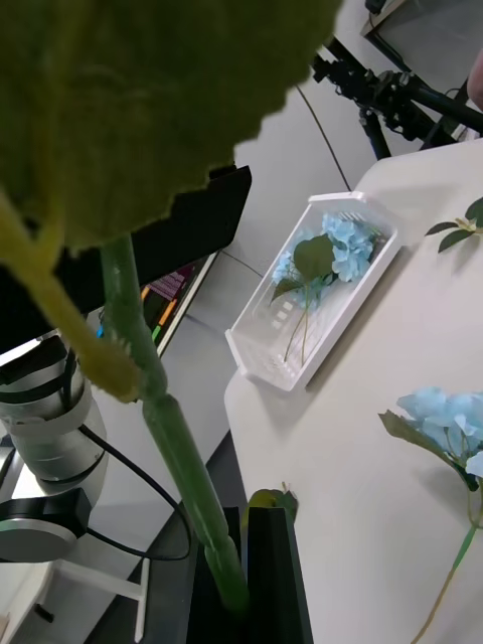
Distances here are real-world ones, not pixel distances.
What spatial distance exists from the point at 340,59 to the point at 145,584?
10.554ft

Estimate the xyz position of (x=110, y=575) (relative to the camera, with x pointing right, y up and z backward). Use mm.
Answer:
(-924, -1845, -2866)

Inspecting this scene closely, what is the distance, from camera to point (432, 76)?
222.3 centimetres

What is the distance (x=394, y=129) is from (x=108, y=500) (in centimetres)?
281.6

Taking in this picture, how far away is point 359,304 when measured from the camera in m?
0.660

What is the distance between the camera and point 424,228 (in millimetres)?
647

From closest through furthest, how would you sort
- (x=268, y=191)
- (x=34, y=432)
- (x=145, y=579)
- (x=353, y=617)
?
(x=34, y=432)
(x=353, y=617)
(x=268, y=191)
(x=145, y=579)

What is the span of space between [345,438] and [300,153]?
83.98 inches

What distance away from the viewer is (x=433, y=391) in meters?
0.322

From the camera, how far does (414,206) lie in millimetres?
706

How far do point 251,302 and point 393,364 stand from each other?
0.417m

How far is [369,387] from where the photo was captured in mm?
568

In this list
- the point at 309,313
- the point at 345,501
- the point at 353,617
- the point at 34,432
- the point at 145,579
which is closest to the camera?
the point at 34,432

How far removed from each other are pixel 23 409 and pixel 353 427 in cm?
42.7

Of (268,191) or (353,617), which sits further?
(268,191)

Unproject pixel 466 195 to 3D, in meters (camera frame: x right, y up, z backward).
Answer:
(0.348, 0.193, -0.593)

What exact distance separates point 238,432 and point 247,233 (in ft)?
5.648

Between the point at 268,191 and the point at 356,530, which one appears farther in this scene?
the point at 268,191

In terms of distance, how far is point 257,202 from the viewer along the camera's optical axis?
2371 millimetres

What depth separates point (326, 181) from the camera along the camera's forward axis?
241.6 cm

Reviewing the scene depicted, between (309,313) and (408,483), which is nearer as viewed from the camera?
(408,483)

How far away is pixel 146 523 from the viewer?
9.556 ft

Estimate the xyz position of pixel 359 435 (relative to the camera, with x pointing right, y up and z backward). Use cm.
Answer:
(16.8, -15.3, -53.8)
